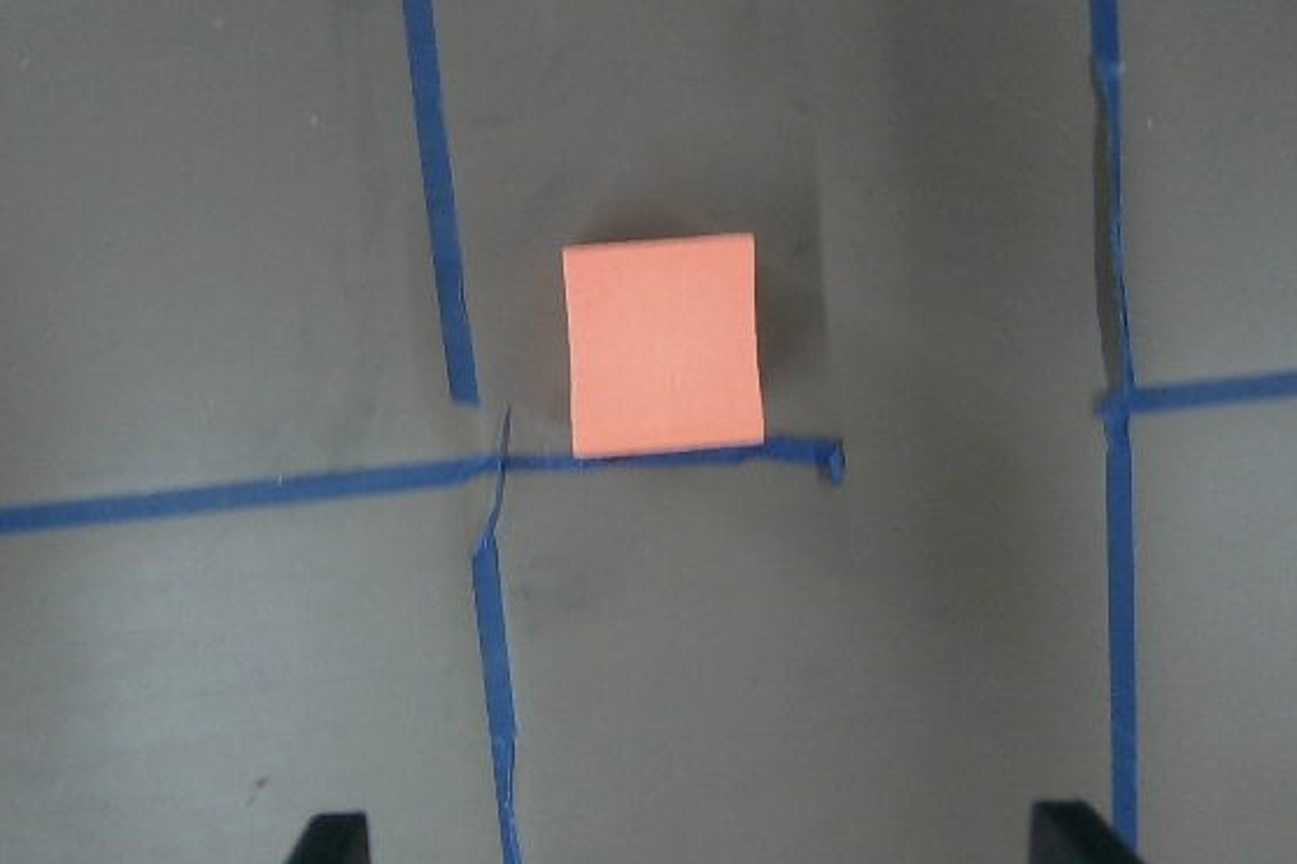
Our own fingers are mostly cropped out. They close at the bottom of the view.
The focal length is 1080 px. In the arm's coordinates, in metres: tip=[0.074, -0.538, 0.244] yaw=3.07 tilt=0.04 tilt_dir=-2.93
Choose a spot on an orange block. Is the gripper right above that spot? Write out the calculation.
Orange block: at (662, 315)
Going straight down, the gripper lands at: (623, 538)
Gap right in the picture ≈ 0.011 m
Gap up in the picture ≈ 0.081 m
Picture right, in the arm's axes = (cos(yaw), sin(yaw)) = (cos(3.07), sin(3.07)) = (-0.997, 0.072)
Picture up, in the arm's axes = (-sin(yaw), cos(yaw)) = (-0.072, -0.997)
Move = gap right * picture right + gap up * picture up = 0.011 * (-0.997, 0.072) + 0.081 * (-0.072, -0.997) = (-0.017, -0.080) m
Target = tip + move = (0.074, -0.538) + (-0.017, -0.080) = (0.057, -0.618) m
Length of the move = sqrt((-0.017)^2 + (-0.080)^2) = 0.082 m
Lined up (within 0.02 m)? 0.082 >= 0.02, so no
